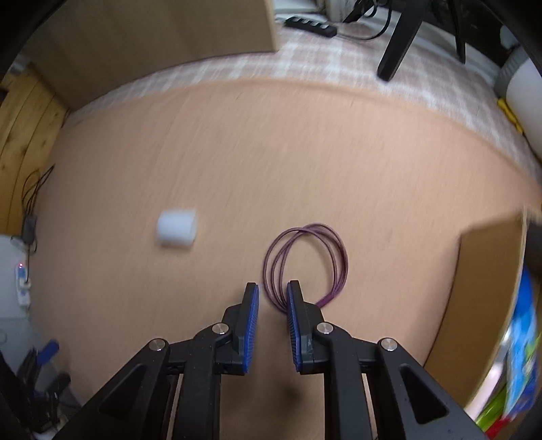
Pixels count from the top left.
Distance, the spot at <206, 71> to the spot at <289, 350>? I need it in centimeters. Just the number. 27.6
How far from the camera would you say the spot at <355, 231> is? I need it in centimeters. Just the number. 12.1
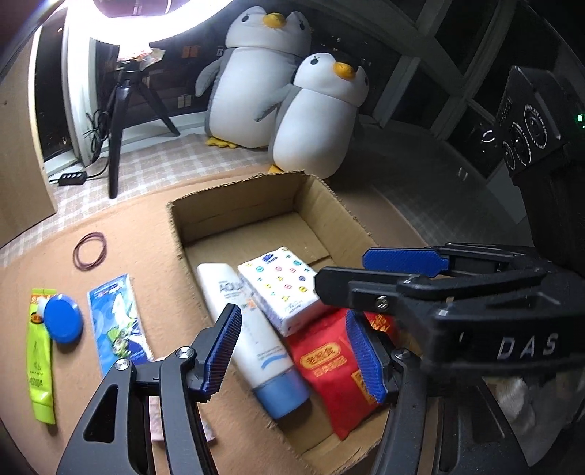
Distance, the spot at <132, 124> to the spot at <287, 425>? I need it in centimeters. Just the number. 52.4
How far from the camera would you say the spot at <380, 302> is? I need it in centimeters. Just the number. 8.4
